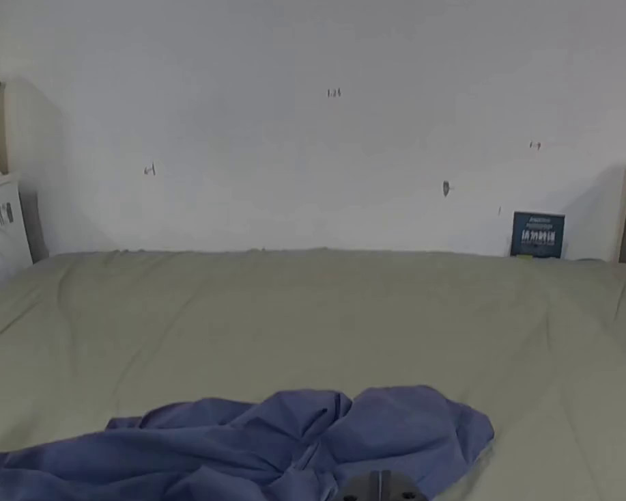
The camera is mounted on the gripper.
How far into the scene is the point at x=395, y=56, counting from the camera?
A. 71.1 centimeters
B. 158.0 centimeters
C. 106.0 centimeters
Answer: C. 106.0 centimeters
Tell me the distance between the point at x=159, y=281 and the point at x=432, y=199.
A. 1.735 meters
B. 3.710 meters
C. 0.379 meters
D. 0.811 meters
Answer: D. 0.811 meters
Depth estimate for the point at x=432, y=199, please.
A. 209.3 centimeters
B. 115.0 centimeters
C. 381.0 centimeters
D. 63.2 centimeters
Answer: B. 115.0 centimeters
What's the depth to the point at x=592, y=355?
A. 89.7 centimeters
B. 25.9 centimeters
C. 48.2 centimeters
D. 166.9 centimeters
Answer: C. 48.2 centimeters
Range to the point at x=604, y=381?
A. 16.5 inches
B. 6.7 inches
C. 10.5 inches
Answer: A. 16.5 inches
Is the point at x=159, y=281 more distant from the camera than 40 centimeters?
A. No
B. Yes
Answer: B. Yes
